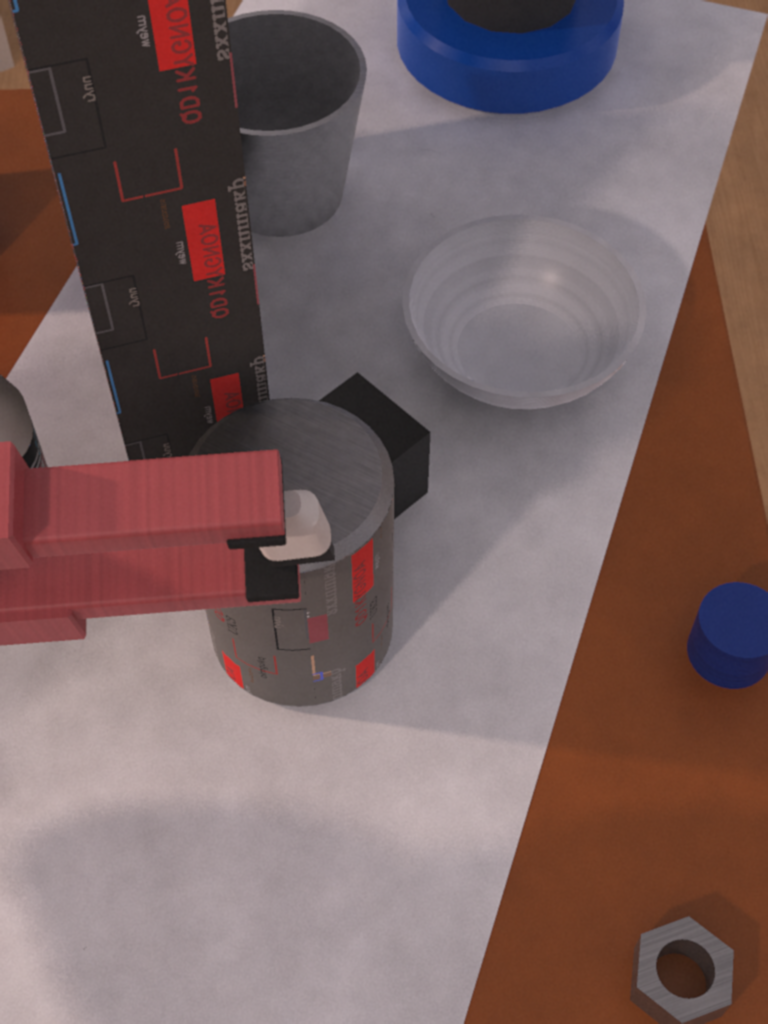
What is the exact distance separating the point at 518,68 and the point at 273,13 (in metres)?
0.130

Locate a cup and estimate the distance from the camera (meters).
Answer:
(290, 93), 0.711 meters

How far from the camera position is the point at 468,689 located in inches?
22.33

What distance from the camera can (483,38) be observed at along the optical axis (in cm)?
73.5

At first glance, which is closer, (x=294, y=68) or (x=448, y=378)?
(x=448, y=378)

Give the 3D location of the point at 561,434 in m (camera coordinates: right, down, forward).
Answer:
(0.080, -0.035, 0.637)

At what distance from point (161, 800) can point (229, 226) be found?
0.222m

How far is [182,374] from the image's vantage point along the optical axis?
0.507 metres

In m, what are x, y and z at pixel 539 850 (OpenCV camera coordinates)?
(0.058, 0.126, 0.531)

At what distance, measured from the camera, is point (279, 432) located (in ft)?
1.644

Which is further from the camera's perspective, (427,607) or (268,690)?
(427,607)

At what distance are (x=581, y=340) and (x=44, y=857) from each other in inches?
12.97

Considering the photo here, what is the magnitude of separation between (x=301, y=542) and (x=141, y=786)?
181mm

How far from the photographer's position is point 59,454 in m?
0.632

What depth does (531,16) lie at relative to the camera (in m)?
0.730

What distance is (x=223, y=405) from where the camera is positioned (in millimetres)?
528

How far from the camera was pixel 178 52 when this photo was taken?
396 millimetres

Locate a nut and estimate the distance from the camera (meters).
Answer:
[697,950], 0.499 meters

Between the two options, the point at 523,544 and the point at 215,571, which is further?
the point at 523,544
